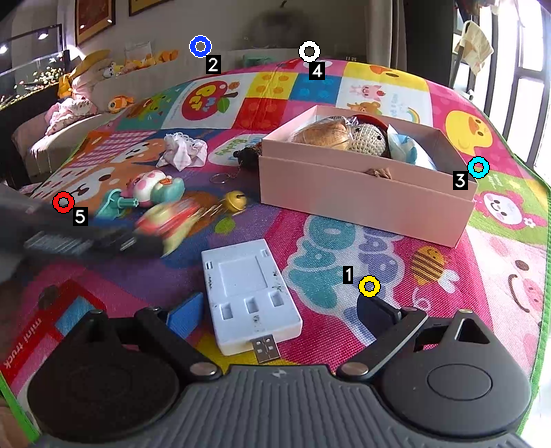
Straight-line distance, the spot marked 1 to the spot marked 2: 171.3 cm.
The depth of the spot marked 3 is 34.5 cm.
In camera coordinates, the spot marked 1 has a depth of 17.5 cm.
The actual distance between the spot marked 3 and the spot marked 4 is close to 102.3 cm.
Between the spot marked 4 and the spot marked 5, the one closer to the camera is the spot marked 5.
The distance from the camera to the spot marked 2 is 125.0 cm.
